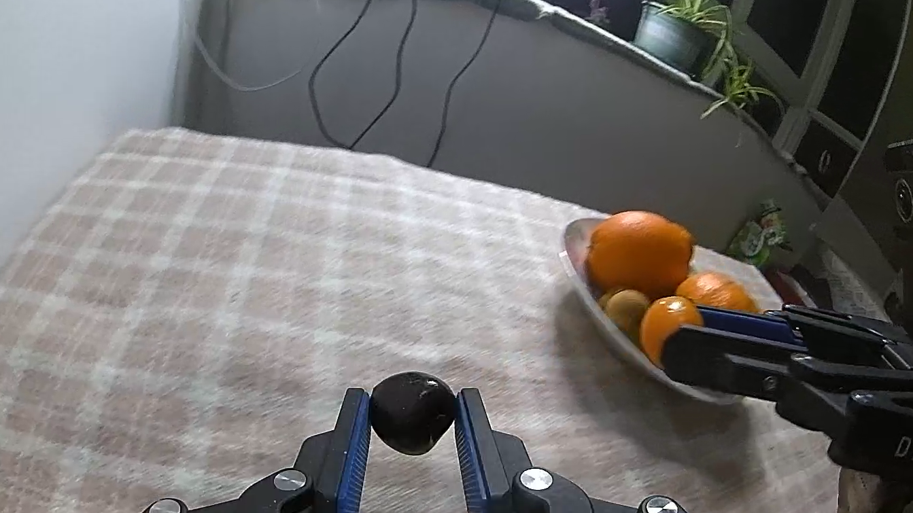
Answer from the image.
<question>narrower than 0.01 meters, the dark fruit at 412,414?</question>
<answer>Nope.</answer>
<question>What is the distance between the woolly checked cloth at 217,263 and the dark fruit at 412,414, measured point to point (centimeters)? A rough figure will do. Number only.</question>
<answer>15</answer>
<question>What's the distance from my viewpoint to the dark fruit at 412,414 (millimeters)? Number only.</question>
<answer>111</answer>
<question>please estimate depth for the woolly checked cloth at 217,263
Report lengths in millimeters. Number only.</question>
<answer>208</answer>
